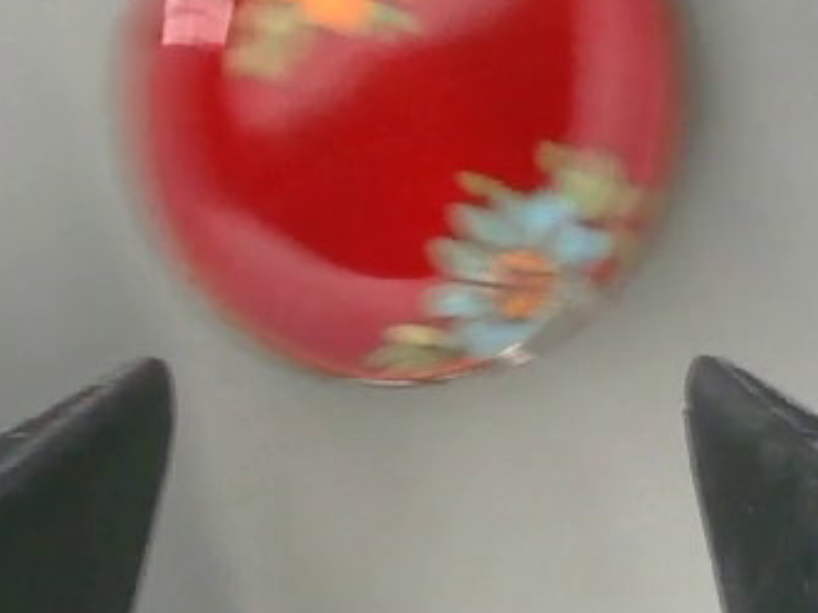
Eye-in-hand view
Prompt: State the lateral offset of the red plate at (406, 23) with respect to the gripper tips. Give it in centimeters. Digits only. Use signs: + is right.
Response: -0.8

Prompt: How far must the jaws travel forward to reach the level of the red plate at (406, 23) (centimeters)? Digits only.
Response: 13.9

